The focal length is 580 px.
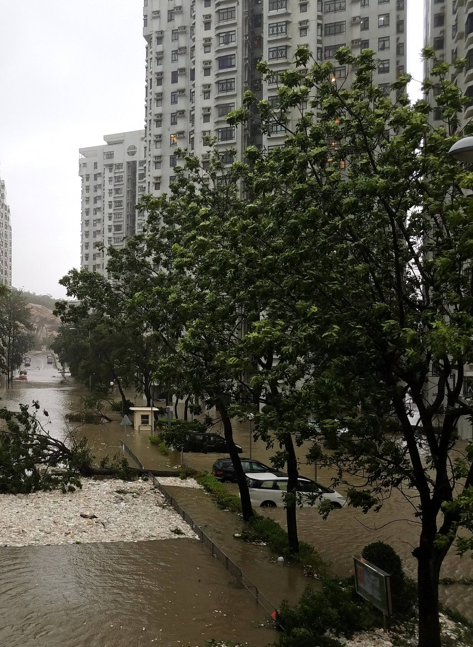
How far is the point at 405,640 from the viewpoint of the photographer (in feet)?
32.4

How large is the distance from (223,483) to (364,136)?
16.9m

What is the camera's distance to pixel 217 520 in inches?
689

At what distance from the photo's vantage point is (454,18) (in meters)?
45.4

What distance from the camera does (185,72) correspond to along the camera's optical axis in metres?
68.2

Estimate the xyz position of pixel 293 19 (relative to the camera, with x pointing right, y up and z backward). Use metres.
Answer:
(5.06, 27.22, -51.44)

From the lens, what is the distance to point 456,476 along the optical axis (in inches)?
355

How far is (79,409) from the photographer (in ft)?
167

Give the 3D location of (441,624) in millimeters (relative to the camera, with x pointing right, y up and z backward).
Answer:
(3781, -5556, -10602)

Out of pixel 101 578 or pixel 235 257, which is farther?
pixel 101 578

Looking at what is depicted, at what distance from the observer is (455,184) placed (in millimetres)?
8609

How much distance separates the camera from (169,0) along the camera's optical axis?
70.1 meters

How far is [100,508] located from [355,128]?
13.6m

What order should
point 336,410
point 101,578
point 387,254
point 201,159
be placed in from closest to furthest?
point 336,410
point 387,254
point 101,578
point 201,159

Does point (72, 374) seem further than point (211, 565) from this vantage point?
Yes

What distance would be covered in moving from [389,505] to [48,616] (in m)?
13.9

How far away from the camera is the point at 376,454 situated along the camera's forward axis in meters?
8.73

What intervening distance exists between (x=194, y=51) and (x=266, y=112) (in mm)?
53499

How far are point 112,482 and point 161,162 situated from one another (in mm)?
54187

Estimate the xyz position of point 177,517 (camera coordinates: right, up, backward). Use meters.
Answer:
(-1.81, -5.97, -17.75)

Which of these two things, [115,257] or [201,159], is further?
[201,159]

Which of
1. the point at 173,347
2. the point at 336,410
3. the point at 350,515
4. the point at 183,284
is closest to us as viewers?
the point at 336,410

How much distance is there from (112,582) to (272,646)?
183 inches
